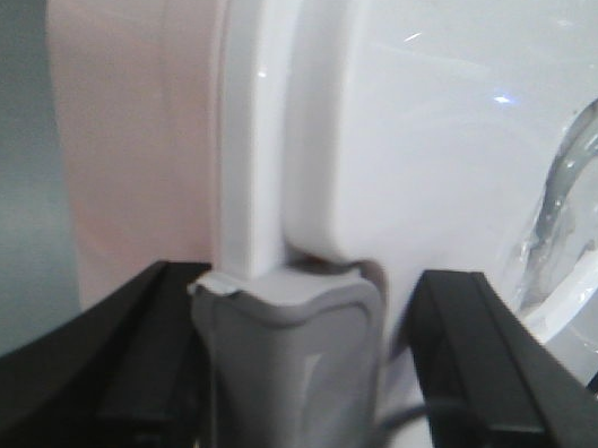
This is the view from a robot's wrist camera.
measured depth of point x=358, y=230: 9.5 centimeters.
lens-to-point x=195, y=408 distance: 9.3 centimeters.
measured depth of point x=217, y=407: 9.8 centimeters.
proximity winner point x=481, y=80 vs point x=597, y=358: Point x=481, y=80.
